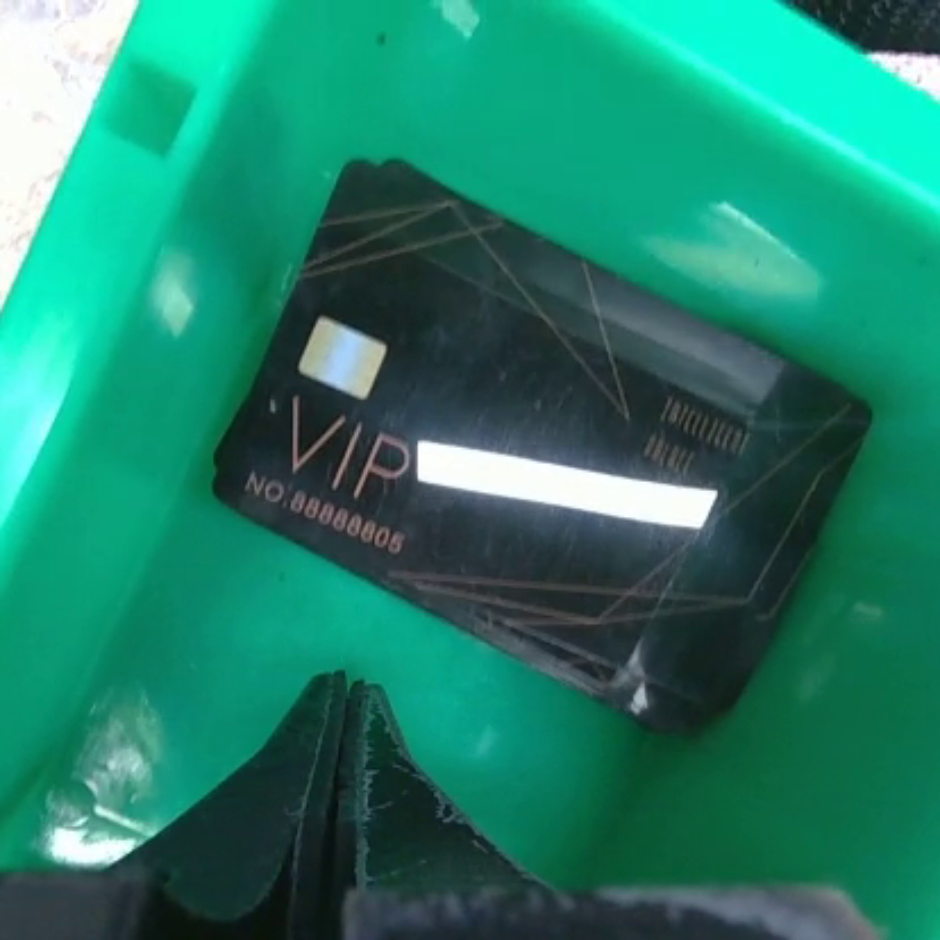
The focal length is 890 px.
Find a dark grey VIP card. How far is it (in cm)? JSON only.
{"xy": [480, 421], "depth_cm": 13.2}
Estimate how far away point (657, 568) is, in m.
0.14
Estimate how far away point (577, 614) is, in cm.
13.7
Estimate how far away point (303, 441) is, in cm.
13.1
